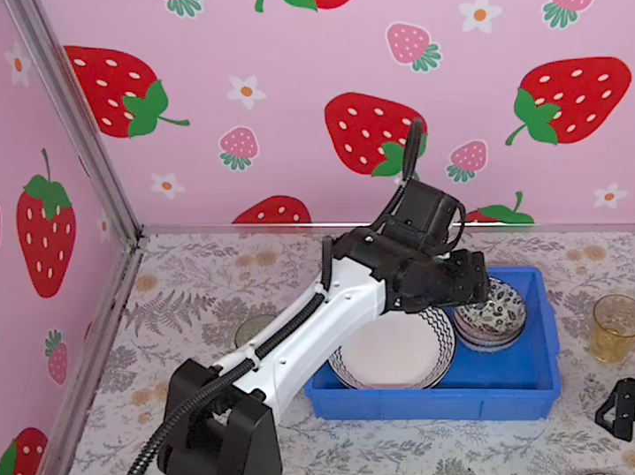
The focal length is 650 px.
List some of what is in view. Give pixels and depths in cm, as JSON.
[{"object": "amber glass cup", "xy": [610, 332], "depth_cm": 99.1}]
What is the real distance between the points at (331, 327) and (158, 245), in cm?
75.3
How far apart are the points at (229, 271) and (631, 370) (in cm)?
72.0
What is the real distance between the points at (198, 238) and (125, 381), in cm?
31.7
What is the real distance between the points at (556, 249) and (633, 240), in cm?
15.3
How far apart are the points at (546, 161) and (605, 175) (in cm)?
12.1
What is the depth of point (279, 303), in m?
1.131
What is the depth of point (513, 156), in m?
1.150
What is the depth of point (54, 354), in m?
1.022
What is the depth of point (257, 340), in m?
0.561
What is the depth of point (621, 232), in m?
1.239
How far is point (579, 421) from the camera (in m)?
0.984
